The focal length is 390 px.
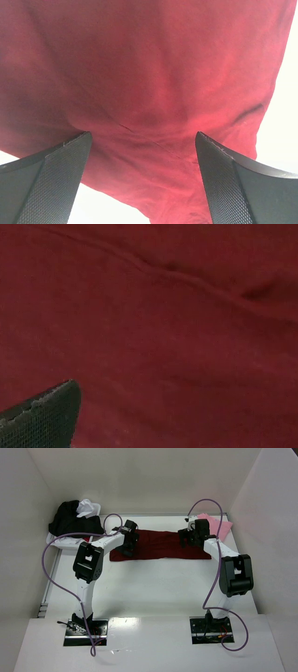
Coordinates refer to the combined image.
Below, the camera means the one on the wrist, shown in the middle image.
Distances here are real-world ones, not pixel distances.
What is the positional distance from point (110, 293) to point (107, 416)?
72 mm

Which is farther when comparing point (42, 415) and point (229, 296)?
point (229, 296)

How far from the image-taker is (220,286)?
215 millimetres

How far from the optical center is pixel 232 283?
214 millimetres

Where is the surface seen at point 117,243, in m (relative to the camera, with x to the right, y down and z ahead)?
(-0.017, -0.051, 0.223)

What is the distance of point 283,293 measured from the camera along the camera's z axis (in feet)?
0.689

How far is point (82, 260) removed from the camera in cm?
22.6

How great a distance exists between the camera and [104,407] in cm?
23.7

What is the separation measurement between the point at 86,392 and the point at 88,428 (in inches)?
0.85

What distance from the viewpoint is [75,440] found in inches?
9.45

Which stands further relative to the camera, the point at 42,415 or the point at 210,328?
the point at 210,328

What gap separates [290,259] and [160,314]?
0.258 ft

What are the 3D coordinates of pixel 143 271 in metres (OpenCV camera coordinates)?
(-0.002, -0.036, 0.222)

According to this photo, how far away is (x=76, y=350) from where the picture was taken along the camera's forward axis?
0.236 metres

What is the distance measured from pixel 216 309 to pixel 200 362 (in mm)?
34

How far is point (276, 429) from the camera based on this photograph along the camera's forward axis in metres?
0.226

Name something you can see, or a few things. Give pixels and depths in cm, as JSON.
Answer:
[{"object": "shirt", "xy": [180, 303], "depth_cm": 22.1}]
